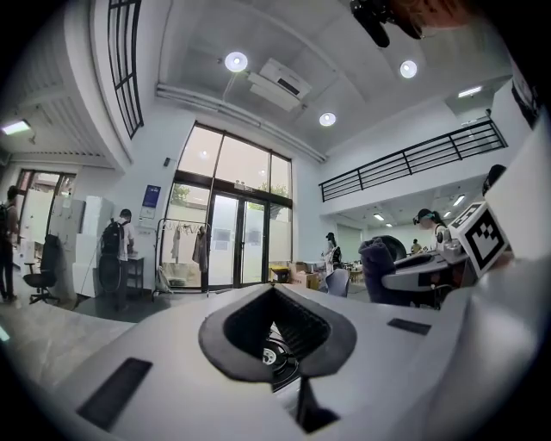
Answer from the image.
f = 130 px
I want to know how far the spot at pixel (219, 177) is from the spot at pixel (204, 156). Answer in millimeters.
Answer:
I get 691 millimeters.
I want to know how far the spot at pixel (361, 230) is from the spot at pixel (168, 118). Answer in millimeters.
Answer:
I get 8868 millimeters.
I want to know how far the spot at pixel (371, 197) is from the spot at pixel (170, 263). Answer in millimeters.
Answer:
I get 5247 millimeters.
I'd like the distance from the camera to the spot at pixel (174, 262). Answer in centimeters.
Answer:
I'd say 226.4 centimeters.
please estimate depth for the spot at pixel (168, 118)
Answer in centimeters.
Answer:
Its depth is about 220.8 centimeters.
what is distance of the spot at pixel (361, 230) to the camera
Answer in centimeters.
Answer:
About 615.8 centimeters from the camera.
